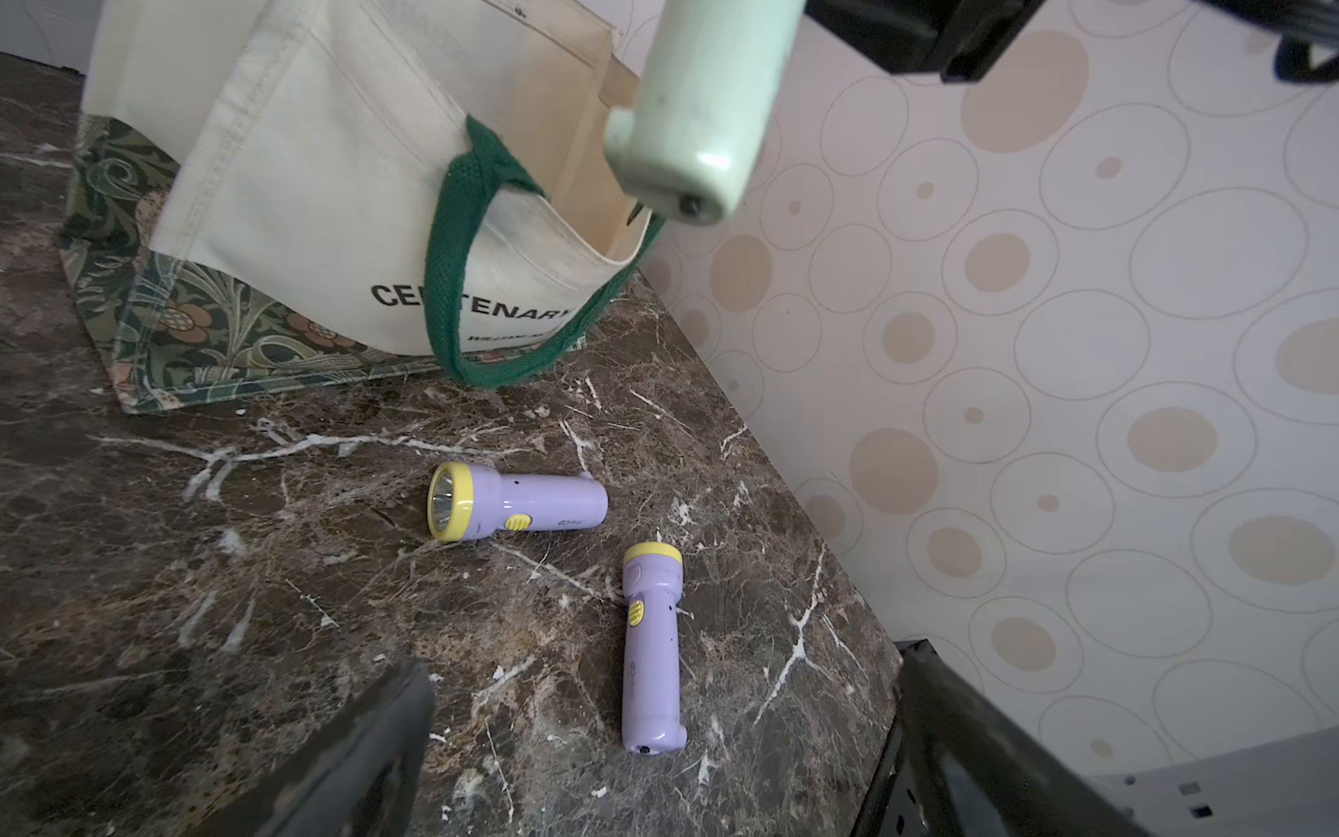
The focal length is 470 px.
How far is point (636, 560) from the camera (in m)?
0.34
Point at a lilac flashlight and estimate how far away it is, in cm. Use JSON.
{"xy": [653, 562], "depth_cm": 33.9}
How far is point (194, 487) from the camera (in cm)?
23.8
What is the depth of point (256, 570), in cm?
23.4
